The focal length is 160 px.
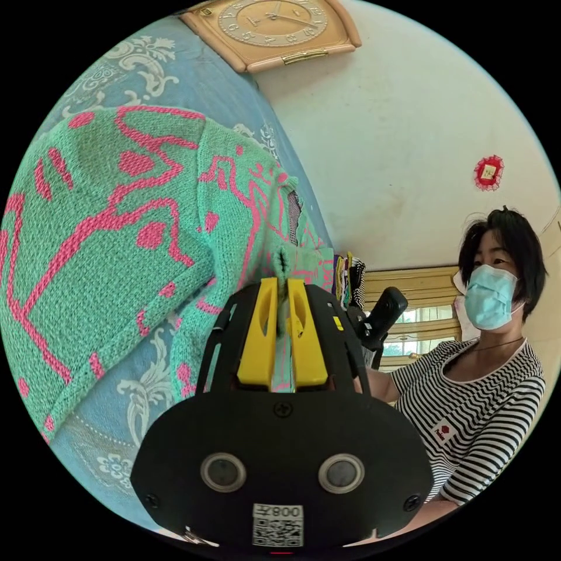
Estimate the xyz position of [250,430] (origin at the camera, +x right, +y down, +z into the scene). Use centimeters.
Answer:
(-1.1, 4.7, 4.1)

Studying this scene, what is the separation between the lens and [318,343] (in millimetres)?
76

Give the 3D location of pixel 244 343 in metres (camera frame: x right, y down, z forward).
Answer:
(-0.019, 0.028, 0.076)

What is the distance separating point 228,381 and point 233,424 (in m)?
0.020

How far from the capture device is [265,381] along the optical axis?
61mm

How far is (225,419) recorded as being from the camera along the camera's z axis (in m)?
0.043

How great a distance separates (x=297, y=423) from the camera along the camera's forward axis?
4.3 centimetres

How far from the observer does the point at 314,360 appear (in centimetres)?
6.8

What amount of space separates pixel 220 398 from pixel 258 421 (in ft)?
0.054

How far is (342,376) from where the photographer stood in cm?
6.1

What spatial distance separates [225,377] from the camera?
6.1 cm

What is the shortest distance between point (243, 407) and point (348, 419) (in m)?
0.037

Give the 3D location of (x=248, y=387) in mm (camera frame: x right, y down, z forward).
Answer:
(-15, 43, 61)

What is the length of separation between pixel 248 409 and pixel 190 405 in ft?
0.075

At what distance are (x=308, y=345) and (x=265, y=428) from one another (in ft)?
0.138

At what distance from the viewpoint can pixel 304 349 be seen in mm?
73

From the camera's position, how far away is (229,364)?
0.217ft
